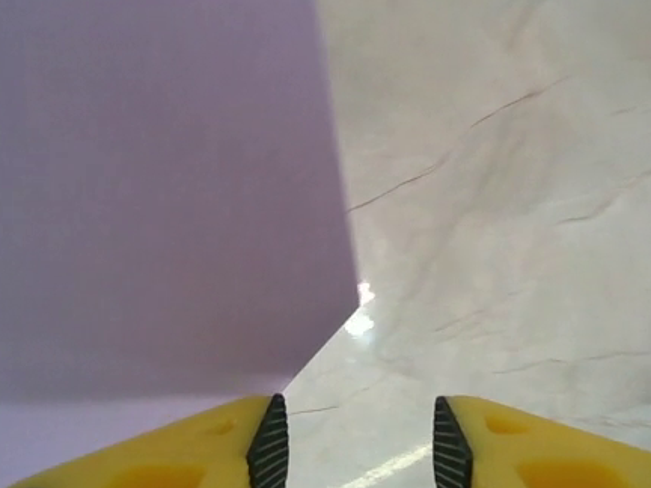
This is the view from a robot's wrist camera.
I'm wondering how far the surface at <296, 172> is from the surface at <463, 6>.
6.3cm
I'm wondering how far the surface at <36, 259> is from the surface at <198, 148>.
3.9cm
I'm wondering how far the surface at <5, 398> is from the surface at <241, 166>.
6.9cm
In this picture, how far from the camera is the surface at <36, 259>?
12.2cm
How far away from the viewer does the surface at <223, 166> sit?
13.3cm
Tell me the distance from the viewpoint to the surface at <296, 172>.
14.2cm
